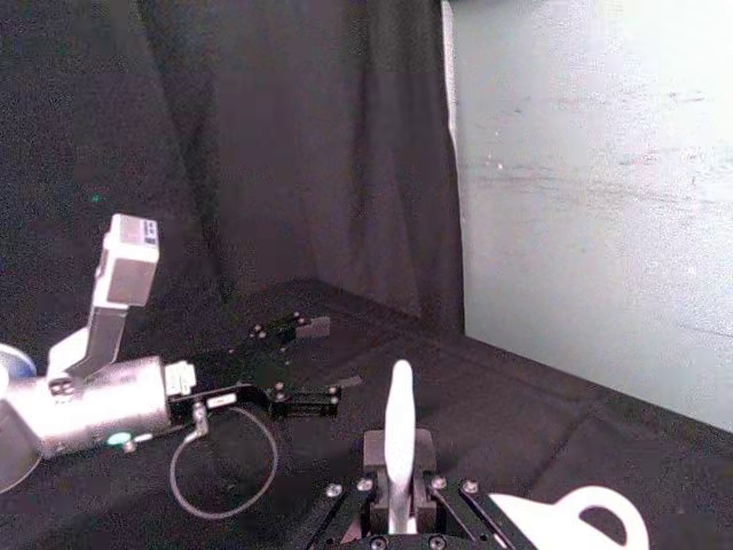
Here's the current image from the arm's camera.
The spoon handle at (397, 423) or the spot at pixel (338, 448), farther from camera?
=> The spot at pixel (338, 448).
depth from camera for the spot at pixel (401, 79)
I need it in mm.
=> 826 mm.
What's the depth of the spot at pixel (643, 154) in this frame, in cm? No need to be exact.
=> 66 cm.
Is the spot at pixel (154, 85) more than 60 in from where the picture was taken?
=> No.
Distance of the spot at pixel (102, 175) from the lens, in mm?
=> 672 mm.
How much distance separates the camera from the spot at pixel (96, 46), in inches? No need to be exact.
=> 24 in.
